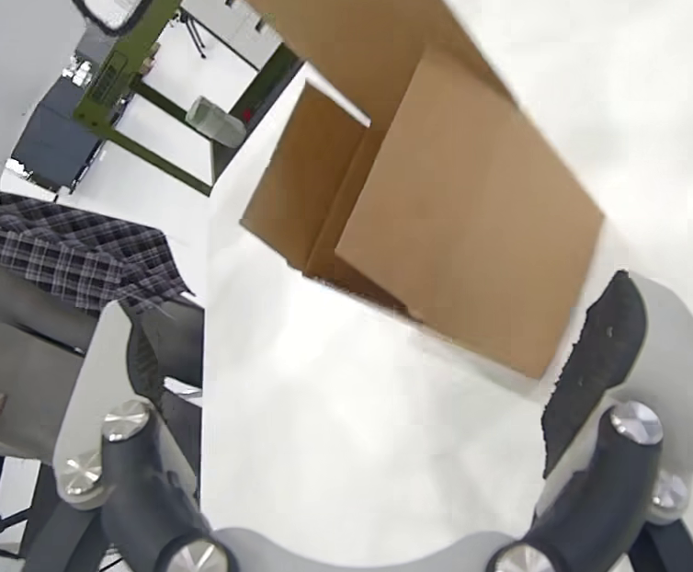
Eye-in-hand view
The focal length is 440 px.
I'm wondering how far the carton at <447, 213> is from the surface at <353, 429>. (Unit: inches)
Estimated: 6.5in.
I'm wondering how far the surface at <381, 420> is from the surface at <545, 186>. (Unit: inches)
Estimated: 5.9in.
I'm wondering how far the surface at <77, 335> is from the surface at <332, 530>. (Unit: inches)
Estimated: 24.6in.
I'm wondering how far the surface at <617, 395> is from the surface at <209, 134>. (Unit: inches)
Estimated: 48.9in.
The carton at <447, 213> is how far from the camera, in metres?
Somewhere near 0.135m.
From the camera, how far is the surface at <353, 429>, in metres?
It's 0.257m away.
